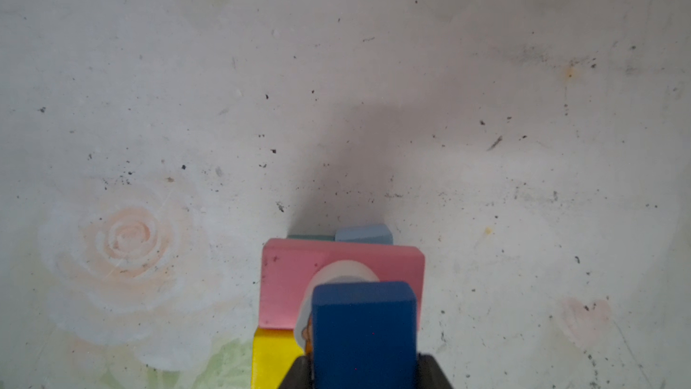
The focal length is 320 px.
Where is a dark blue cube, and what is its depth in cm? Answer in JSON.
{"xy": [364, 314], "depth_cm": 8.7}
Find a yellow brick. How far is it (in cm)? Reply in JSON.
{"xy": [276, 350], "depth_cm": 11.7}
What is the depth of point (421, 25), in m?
0.184
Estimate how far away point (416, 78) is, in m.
0.186
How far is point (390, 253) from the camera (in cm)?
11.9
